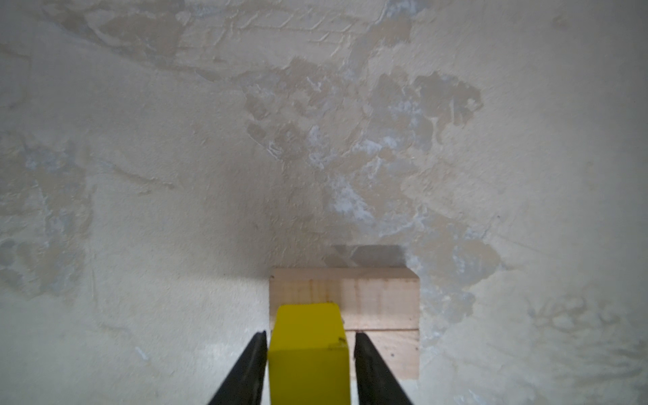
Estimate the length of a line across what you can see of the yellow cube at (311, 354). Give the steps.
Real span: about 2.9 cm
Edge pixels: (267, 356), (348, 353)
Span in the image = sqrt((348 - 267)^2 + (356 - 353)^2) = 81 px
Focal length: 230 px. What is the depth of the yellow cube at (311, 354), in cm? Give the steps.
Depth = focal length * real span / span in the image = 230 * 2.9 / 81 = 8.2 cm
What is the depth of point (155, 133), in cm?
12.1
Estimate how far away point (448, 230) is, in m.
0.126
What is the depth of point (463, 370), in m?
0.130
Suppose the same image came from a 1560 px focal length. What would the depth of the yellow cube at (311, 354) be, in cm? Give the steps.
Depth = focal length * real span / span in the image = 1560 * 2.9 / 81 = 55.9 cm
